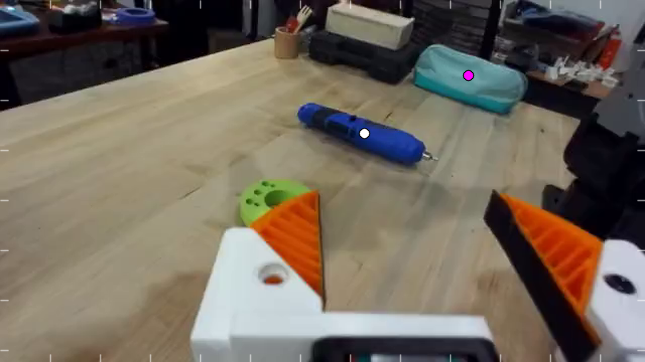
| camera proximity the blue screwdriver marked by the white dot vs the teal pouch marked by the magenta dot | blue screwdriver |
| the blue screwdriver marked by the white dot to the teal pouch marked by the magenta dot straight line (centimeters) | 36.3 |
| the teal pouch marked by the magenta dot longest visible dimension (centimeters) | 22.7 |
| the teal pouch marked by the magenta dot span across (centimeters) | 9.7 |
